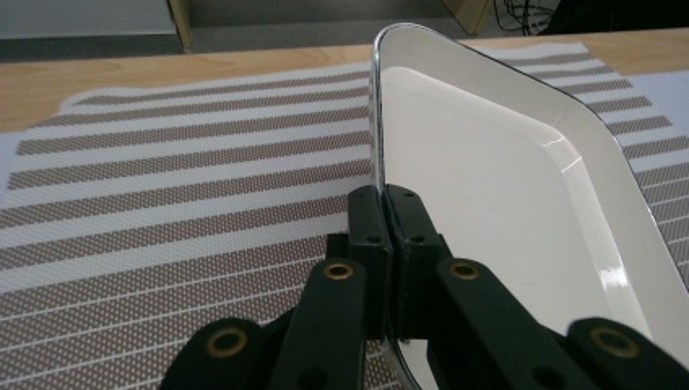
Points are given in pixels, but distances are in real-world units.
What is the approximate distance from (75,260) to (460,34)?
1612 millimetres

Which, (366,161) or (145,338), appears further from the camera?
(366,161)

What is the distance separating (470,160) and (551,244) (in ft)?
0.182

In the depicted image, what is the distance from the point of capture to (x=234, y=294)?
162 millimetres

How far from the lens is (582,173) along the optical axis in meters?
0.194

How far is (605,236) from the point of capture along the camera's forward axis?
0.582 feet

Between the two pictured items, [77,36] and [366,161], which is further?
[77,36]

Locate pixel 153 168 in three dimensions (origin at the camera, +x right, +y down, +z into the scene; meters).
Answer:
(-0.108, -0.015, 0.197)

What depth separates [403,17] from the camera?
59.02 inches

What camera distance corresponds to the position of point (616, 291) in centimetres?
16.3

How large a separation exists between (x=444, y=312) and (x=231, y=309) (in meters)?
0.120

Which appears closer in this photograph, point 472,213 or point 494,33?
point 472,213

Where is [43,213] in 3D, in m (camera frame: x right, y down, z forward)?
(-0.151, 0.009, 0.175)

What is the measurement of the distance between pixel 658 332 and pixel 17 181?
0.312 m

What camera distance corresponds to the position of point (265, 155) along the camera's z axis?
0.212 meters

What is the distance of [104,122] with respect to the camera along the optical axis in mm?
213

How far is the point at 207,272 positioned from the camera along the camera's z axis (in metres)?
0.167
